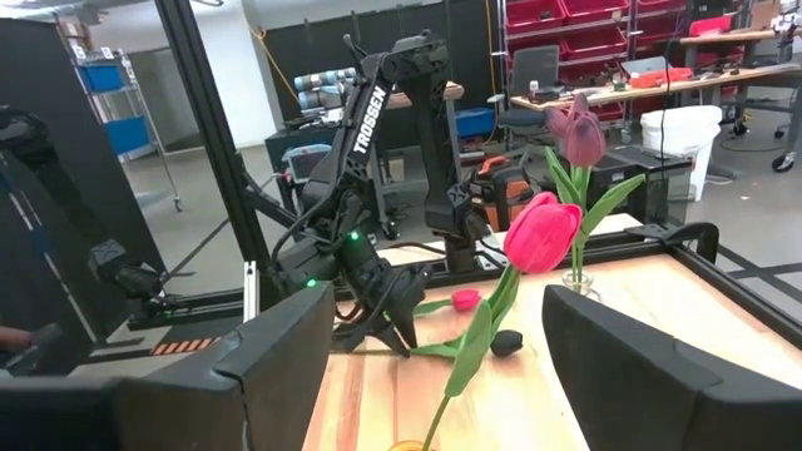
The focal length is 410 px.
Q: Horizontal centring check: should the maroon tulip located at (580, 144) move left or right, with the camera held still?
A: left
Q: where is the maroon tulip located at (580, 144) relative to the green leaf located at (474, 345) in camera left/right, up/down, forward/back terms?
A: right 10.6 centimeters / up 14.0 centimeters / forward 9.7 centimeters
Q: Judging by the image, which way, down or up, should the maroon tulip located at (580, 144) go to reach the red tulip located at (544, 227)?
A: down
